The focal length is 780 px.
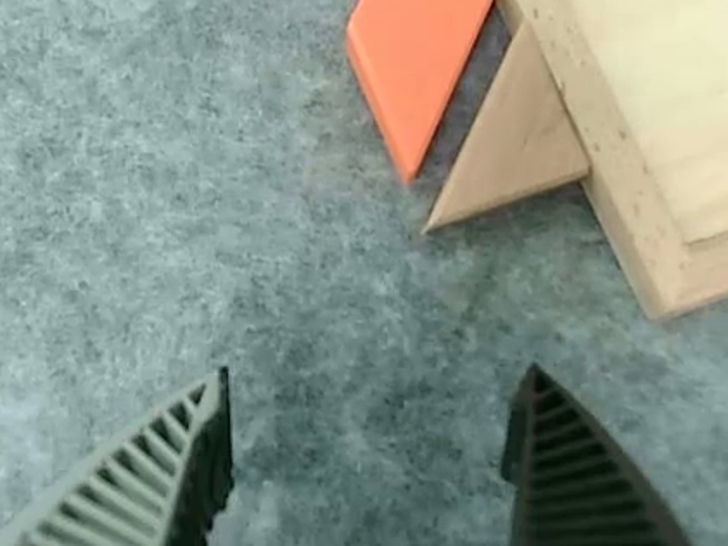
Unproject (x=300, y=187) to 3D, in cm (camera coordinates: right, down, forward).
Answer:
(-1.2, -1.6, 14.6)

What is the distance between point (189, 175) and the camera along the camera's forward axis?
0.145m

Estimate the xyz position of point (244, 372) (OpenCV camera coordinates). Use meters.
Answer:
(-0.021, 0.017, 0.135)

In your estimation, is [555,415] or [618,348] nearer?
[555,415]

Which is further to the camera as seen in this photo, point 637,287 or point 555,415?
point 637,287

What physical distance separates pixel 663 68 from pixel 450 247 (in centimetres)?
5.2

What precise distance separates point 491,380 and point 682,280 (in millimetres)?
38

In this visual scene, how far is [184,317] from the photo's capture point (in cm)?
13.7

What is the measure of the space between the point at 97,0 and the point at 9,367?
0.242 feet

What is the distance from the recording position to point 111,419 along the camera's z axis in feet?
0.429

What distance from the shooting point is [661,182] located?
0.486 ft

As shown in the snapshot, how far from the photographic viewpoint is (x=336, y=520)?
13.1cm

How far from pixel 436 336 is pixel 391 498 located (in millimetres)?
29

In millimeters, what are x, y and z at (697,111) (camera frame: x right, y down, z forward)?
(61, -30, 151)

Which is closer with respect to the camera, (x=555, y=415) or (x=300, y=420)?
(x=555, y=415)

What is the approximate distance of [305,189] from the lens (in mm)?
146

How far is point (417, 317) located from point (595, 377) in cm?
3.3

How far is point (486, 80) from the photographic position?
156 millimetres

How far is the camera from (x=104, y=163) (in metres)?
0.143

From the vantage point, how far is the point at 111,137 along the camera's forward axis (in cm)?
14.5
